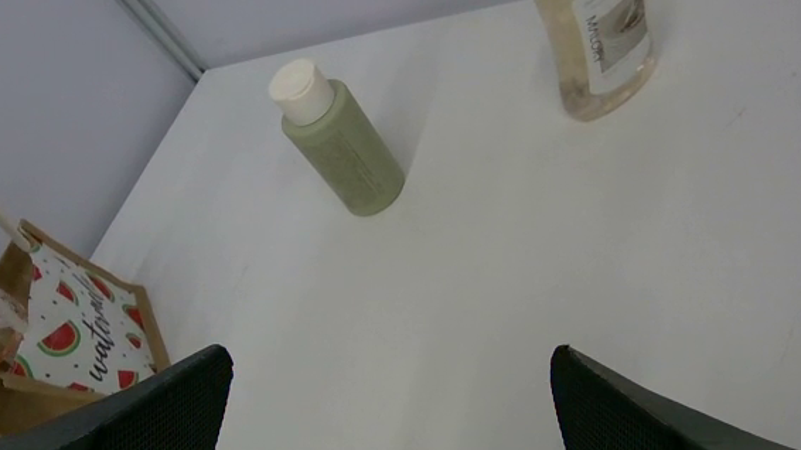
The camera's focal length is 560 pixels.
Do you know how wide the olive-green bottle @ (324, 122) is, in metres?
0.063 metres
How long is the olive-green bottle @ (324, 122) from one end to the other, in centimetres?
16.0 centimetres
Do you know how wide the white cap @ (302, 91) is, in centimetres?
4.4 centimetres
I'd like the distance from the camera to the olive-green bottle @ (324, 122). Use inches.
18.6 inches
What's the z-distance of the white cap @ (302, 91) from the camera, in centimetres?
45.4 centimetres
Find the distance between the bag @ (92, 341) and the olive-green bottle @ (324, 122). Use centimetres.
27.7 centimetres
